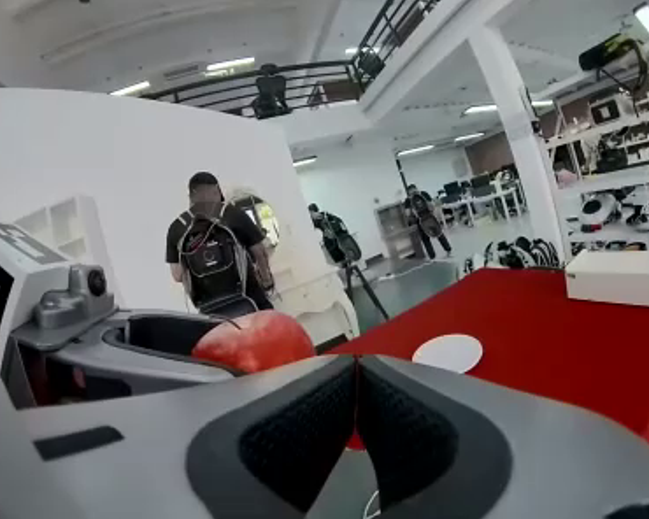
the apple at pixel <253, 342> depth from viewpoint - 16.1 cm.
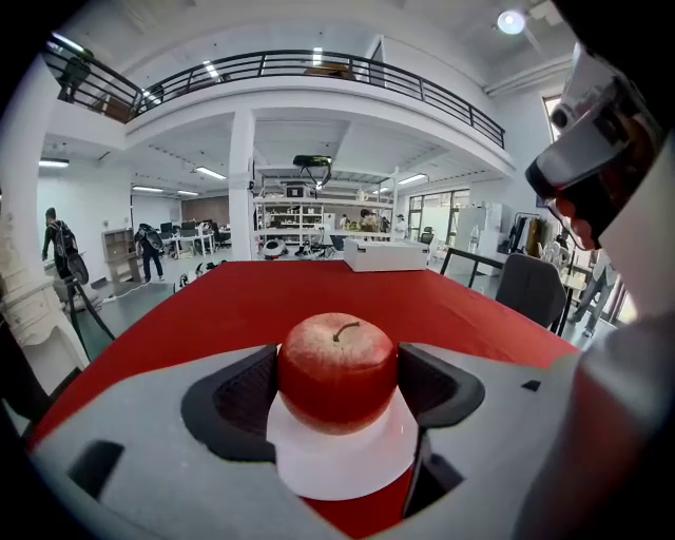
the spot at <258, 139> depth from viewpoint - 258.9 cm.
